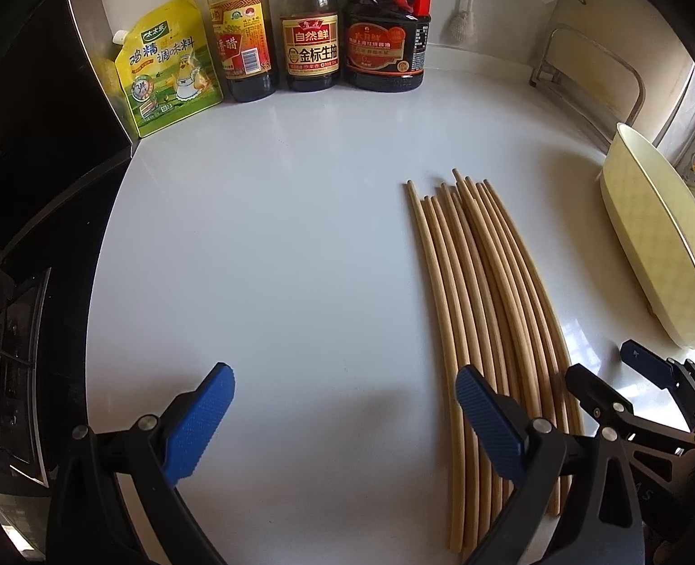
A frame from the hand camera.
Operator: Is the yellow seasoning pouch at pixel (165, 84) less than 8.9 cm out from the lens? Return a boolean.
Robot: false
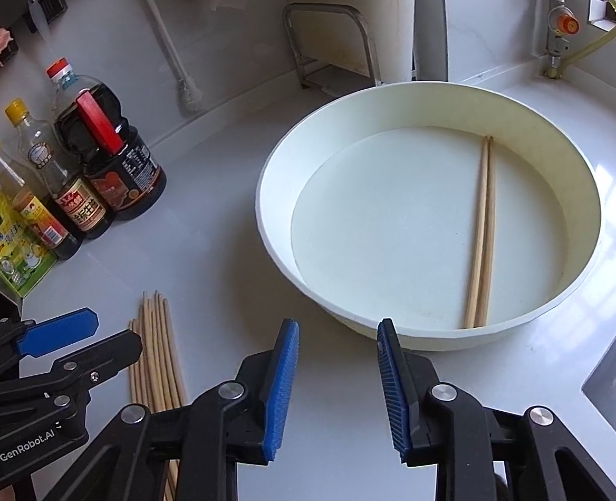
Operator: Is the spot at pixel (229, 62) less than 75 cm out from the lens? Return a boolean.
Robot: true
